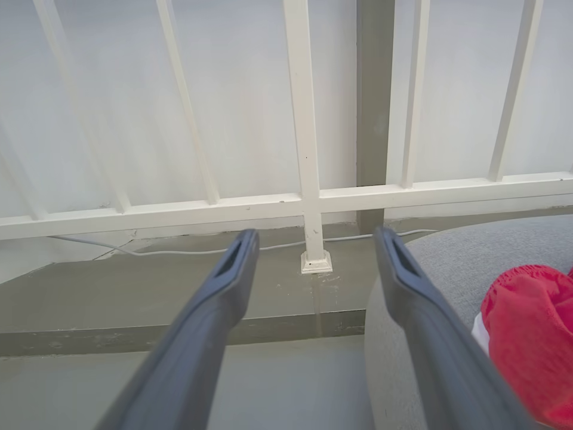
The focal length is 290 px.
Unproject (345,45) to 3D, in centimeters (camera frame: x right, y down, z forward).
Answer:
(14.7, -41.9, 70.2)

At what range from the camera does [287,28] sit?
46.3 cm

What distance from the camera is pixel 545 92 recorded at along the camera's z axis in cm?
72.0

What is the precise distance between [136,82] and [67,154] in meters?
0.30

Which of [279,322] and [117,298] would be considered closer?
[279,322]

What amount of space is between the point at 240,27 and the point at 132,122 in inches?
14.94

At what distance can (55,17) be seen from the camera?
0.48 meters

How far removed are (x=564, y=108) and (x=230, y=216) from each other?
3.117 feet

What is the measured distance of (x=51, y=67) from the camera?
0.73 metres

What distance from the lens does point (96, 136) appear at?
56.6 centimetres

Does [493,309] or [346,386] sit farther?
[346,386]

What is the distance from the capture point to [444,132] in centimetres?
77.4

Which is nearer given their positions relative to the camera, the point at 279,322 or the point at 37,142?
the point at 279,322

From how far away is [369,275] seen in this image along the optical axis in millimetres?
648

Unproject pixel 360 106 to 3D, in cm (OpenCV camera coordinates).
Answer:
(18.2, -26.7, 70.4)

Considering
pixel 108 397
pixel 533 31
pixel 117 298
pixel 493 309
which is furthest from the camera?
pixel 117 298

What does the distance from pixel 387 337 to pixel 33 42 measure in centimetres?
98.8

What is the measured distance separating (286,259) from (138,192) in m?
0.51

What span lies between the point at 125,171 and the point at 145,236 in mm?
210

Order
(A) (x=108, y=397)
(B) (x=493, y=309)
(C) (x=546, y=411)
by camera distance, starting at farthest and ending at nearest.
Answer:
1. (A) (x=108, y=397)
2. (B) (x=493, y=309)
3. (C) (x=546, y=411)

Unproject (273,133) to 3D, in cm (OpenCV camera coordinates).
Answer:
(-3.5, -22.3, 80.1)

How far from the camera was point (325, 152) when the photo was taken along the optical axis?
0.84 meters

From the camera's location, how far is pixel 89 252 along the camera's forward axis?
2.863ft
